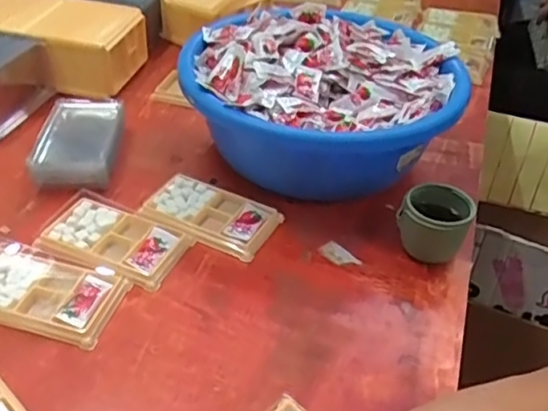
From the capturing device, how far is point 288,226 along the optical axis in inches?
25.00

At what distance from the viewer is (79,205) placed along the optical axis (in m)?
0.612

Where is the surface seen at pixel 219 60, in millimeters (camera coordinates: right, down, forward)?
(-60, -160, 657)

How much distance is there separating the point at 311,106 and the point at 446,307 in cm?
24.7

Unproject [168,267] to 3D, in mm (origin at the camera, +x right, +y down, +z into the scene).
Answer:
(-101, 60, 569)

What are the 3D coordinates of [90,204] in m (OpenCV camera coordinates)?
(-0.192, -0.001, 0.619)

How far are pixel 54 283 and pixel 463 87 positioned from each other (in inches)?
18.45

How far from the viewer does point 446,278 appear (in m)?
0.583

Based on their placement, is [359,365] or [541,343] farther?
[541,343]

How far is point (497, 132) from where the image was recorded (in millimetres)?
1093

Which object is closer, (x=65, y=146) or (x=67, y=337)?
(x=67, y=337)

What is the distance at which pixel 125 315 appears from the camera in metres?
0.522

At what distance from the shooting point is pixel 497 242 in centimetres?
82.1

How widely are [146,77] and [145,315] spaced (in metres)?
0.440

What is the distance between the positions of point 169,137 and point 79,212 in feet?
0.597

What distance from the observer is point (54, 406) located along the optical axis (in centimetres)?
45.2

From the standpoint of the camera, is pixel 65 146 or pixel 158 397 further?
pixel 65 146

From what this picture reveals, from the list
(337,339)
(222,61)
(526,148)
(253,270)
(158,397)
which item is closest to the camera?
(158,397)

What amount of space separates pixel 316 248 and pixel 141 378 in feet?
0.731

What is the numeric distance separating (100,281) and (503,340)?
2.099ft

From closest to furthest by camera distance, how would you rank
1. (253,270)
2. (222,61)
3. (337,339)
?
(337,339) → (253,270) → (222,61)

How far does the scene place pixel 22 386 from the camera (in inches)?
18.31

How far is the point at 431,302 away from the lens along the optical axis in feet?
1.844
